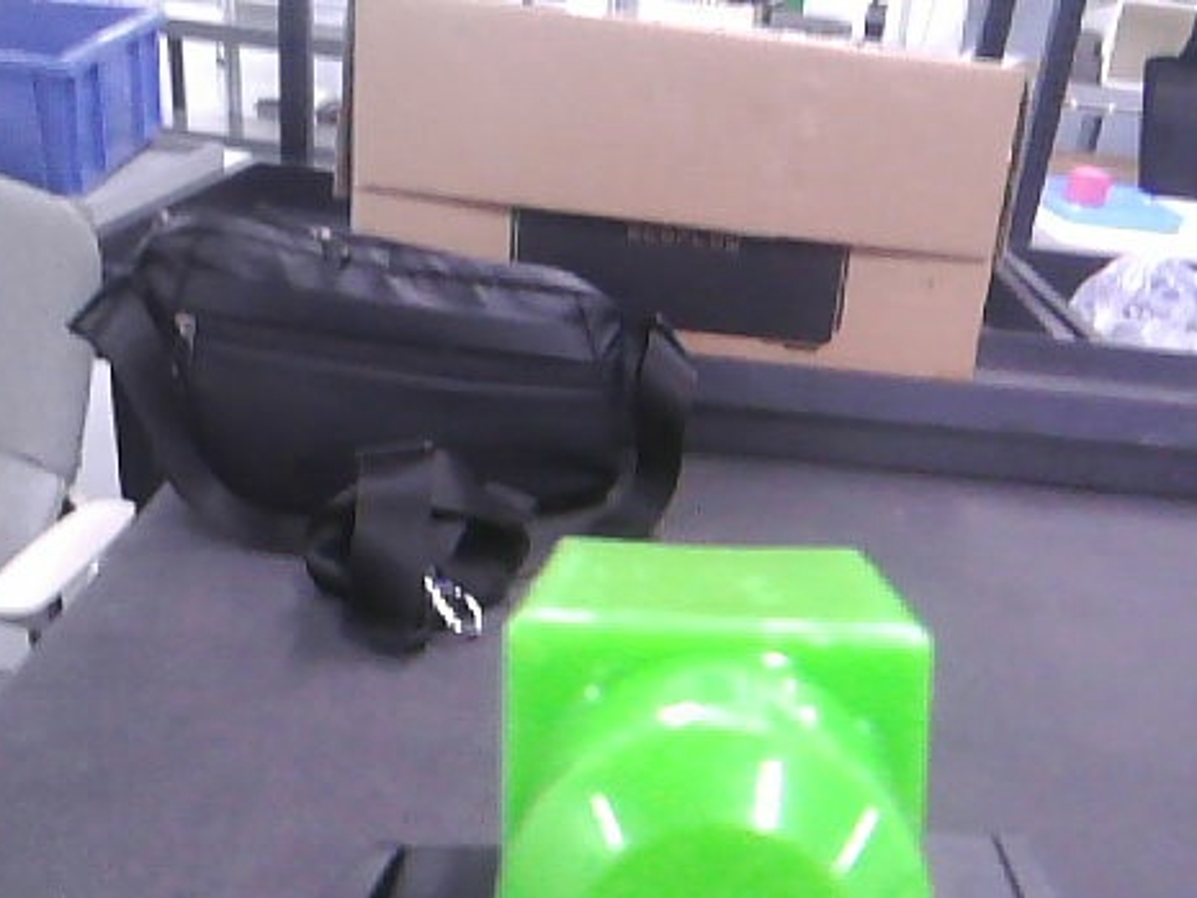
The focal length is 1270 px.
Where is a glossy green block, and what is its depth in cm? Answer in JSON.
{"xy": [711, 747], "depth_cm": 7.9}
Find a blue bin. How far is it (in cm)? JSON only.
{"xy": [11, 88], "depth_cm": 131.7}
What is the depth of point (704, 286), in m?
0.897
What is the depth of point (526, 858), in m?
0.080
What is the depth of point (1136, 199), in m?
2.309
